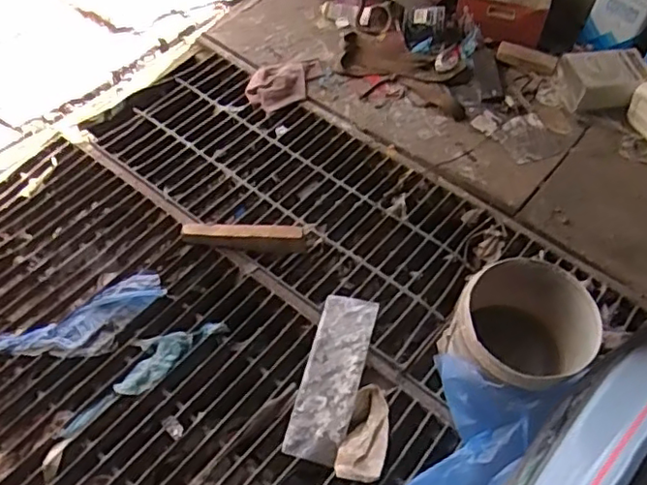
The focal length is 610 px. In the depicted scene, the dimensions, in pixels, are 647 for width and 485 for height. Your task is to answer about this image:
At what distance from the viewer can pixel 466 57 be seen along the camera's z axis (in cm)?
201.4

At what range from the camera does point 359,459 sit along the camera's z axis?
1.238 meters

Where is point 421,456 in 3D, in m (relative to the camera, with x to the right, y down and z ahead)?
(0.202, 0.440, 1.253)

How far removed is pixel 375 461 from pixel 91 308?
2.477 feet

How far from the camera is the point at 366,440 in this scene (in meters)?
1.273

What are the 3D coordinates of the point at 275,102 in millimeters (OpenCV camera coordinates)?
(-148, -435, 1885)

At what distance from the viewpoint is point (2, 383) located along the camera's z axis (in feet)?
4.410

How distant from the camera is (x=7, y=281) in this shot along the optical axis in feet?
4.985

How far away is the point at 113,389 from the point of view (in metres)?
1.336

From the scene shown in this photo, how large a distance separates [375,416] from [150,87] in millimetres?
1253

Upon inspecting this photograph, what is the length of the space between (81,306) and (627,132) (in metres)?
1.618

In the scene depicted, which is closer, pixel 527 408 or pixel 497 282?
pixel 527 408

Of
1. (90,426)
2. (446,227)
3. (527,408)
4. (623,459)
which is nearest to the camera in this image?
(623,459)

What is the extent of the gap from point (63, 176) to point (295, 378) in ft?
2.961

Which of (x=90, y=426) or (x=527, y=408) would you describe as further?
(x=90, y=426)

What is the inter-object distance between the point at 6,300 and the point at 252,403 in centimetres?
66.7

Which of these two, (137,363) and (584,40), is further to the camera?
(584,40)

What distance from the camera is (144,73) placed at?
2029mm

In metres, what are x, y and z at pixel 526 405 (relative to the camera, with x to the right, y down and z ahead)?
(0.372, 0.298, 1.117)

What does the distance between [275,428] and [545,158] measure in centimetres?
111.8

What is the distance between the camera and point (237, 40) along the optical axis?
2.186 metres

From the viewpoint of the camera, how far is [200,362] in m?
1.383

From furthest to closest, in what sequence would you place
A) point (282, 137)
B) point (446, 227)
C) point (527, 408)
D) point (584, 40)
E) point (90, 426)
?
point (584, 40), point (282, 137), point (446, 227), point (90, 426), point (527, 408)
